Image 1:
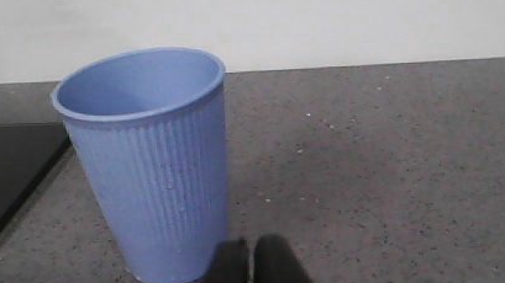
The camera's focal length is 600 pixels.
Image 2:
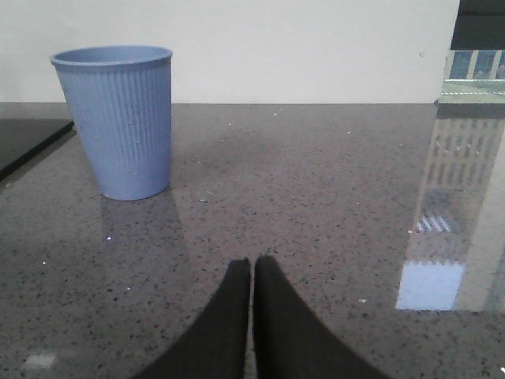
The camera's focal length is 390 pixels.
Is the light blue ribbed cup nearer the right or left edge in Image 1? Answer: Left.
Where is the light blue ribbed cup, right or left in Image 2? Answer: Left.
